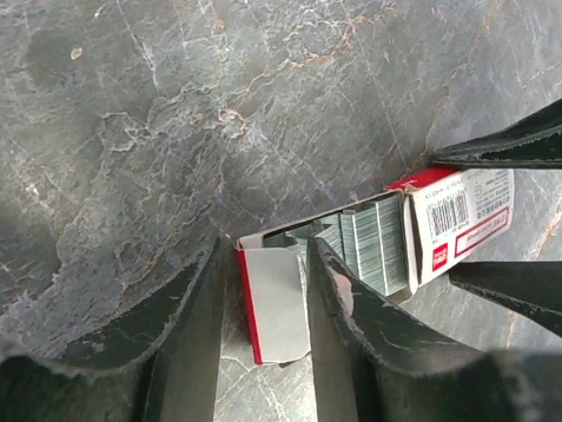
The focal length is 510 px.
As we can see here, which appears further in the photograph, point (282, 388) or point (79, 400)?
point (282, 388)

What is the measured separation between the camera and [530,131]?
20.0 cm

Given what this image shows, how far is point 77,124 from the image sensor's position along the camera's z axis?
125 mm

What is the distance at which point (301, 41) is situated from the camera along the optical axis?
0.17 meters

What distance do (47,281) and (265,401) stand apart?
0.273 feet

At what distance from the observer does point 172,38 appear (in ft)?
0.46

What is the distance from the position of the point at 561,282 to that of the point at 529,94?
12.1 centimetres

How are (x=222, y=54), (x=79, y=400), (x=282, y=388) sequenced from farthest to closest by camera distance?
(x=282, y=388), (x=222, y=54), (x=79, y=400)

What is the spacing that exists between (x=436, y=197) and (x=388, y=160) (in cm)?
2.4

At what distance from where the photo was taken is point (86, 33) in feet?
0.41

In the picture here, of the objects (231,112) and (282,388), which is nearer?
(231,112)

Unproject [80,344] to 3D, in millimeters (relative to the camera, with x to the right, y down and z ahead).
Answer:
(-30, 20, 77)

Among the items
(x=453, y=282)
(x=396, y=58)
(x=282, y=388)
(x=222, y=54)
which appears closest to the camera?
(x=222, y=54)

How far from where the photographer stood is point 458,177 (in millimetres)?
202

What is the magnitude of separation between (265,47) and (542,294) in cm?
13.9

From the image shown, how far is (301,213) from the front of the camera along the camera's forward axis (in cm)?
17.5

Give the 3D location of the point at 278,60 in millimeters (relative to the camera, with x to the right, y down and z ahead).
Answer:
(-1, -49, 164)

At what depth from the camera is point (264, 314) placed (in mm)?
148

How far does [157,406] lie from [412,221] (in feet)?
0.48

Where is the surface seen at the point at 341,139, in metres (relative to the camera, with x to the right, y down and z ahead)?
(0.022, -0.026, 0.185)

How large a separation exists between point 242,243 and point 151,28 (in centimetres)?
6.6

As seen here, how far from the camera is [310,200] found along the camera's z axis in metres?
0.18

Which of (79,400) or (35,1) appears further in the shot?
(35,1)
